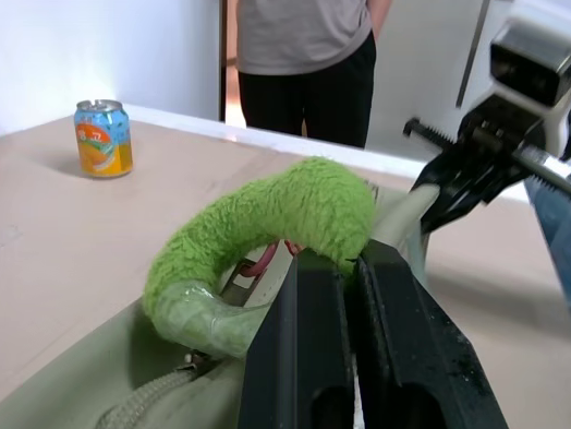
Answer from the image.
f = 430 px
the green plush keychain at (281, 221) distance to camera:
10.3 cm
distance between the surface at (306, 167) and the surface at (372, 334):
5.1 cm
distance camera to the surface at (39, 229):
46.4 cm
farther object (the surface at (306, 167) | the surface at (469, 371)):
the surface at (306, 167)
